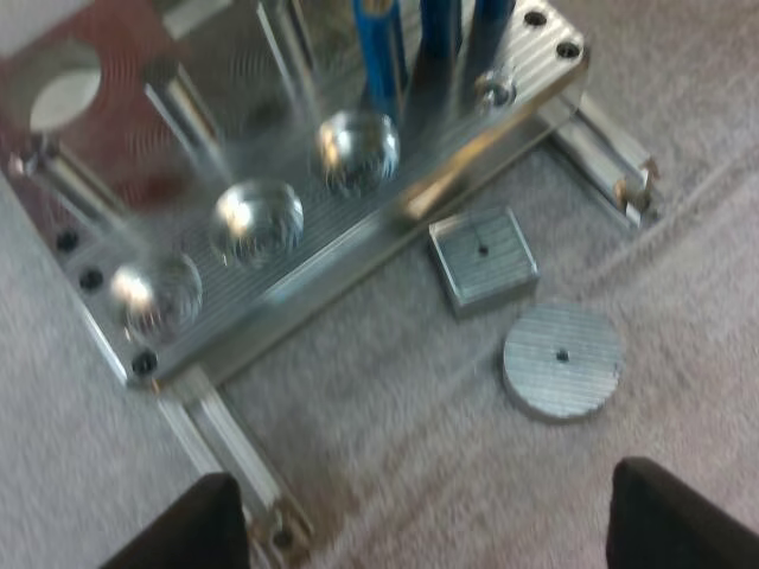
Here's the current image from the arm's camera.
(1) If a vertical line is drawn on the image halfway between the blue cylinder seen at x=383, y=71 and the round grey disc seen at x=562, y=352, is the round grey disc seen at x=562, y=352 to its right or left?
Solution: Right.
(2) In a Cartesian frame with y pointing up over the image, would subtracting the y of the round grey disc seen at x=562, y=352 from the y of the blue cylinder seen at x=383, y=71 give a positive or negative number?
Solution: Positive.
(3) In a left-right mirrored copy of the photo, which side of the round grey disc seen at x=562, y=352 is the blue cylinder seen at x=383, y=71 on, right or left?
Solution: Right.
